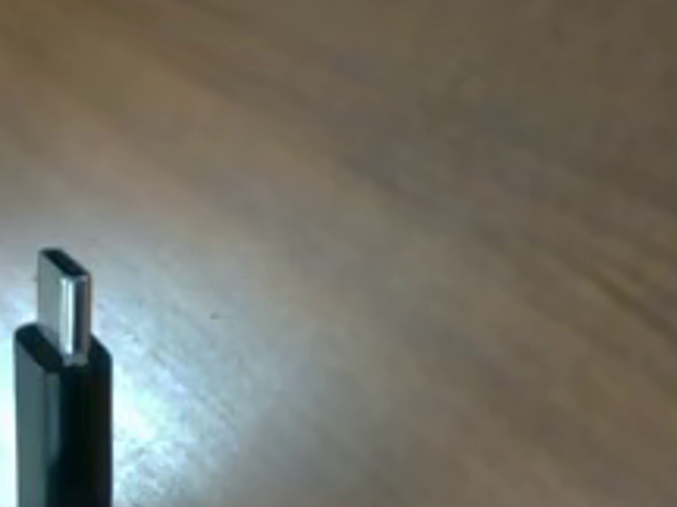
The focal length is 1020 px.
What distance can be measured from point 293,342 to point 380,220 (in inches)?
2.69

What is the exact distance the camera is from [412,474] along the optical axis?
43.3cm

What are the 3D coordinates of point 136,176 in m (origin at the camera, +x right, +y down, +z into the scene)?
(-0.109, -0.041, 0.544)

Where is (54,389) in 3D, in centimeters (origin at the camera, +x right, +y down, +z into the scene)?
(-2.5, 1.2, 8.7)

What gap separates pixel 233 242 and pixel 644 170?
187 mm

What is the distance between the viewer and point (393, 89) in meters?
0.465

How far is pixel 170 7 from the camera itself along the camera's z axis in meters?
0.548

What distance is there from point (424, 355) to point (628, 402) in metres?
0.078

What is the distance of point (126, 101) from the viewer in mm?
556

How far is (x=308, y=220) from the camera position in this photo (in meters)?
0.478

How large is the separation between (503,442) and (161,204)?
0.213 meters

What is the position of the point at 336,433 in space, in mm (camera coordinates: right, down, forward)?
(-3, 77, 454)

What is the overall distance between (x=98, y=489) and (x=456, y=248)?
355 mm

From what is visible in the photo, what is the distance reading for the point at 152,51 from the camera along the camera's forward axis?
55.1 cm

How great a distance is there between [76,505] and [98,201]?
19.03 inches

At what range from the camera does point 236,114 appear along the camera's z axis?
511 mm

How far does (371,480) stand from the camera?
44.2cm

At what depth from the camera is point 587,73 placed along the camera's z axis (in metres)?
0.420
